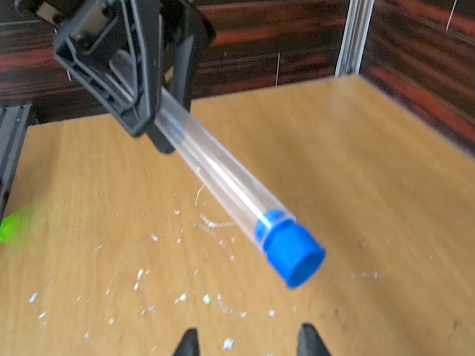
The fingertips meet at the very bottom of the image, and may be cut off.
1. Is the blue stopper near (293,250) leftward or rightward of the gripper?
Right
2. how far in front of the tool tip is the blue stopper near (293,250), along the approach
0.017m
